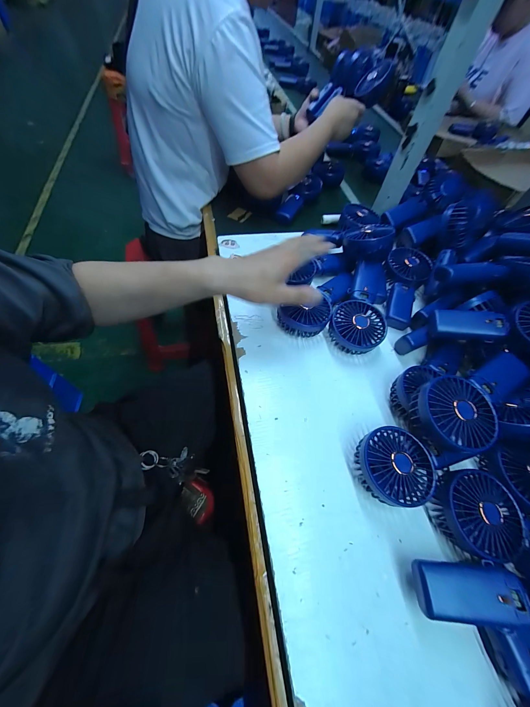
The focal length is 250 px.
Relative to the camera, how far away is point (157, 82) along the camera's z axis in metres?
0.47

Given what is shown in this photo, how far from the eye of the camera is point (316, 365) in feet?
1.31

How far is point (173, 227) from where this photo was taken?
2.200ft

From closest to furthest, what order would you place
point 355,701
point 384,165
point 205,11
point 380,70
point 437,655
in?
point 355,701 < point 437,655 < point 205,11 < point 380,70 < point 384,165

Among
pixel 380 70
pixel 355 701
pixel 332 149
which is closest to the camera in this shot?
pixel 355 701

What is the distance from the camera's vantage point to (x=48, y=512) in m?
0.26

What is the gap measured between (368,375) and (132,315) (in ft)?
1.22

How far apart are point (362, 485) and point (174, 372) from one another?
0.46 metres

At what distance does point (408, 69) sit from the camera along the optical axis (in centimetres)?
129.1

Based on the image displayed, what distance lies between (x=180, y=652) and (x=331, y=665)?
0.603 feet

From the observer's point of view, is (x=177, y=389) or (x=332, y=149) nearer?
(x=177, y=389)

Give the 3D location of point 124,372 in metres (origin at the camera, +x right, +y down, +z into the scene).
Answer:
(-0.701, 0.093, 1.253)

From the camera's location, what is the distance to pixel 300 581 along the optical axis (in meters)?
0.26

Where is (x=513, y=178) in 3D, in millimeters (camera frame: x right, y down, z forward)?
(1034, -728, 1048)

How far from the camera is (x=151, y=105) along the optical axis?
0.50m

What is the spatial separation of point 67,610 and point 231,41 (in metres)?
0.82

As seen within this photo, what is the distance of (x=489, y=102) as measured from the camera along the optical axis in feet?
4.44

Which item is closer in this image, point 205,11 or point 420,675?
point 420,675

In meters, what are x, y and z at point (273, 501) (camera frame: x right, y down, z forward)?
(0.010, 0.175, 0.299)

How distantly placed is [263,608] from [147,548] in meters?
0.18

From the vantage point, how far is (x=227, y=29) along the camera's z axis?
418mm

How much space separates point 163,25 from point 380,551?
0.83 m

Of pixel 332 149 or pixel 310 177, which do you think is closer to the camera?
pixel 310 177
